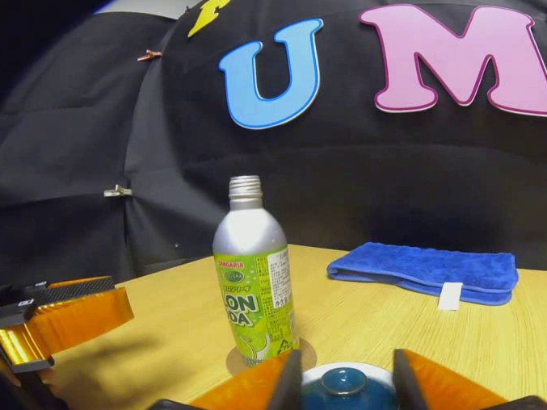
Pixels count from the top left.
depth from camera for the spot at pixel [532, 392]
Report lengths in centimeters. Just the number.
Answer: 7.3
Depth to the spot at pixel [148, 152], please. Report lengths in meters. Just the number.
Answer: 0.940
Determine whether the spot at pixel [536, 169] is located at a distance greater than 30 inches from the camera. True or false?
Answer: False.
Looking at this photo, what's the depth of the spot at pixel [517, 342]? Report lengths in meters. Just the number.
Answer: 0.151
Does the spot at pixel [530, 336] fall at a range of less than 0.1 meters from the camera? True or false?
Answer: False.
